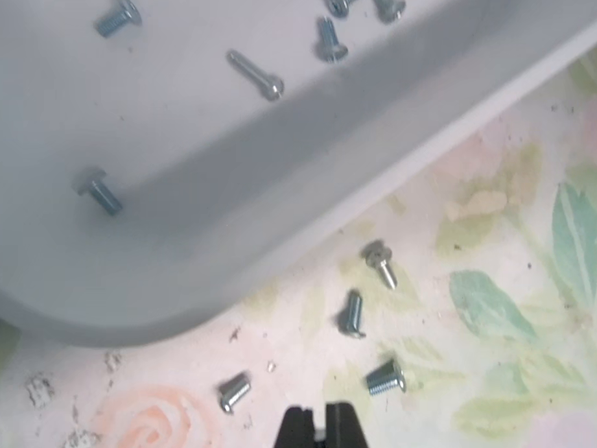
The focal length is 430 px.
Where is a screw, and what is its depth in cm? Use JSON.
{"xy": [267, 80], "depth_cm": 17.5}
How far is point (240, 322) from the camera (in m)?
0.179
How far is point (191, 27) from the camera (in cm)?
17.4
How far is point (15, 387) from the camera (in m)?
0.167
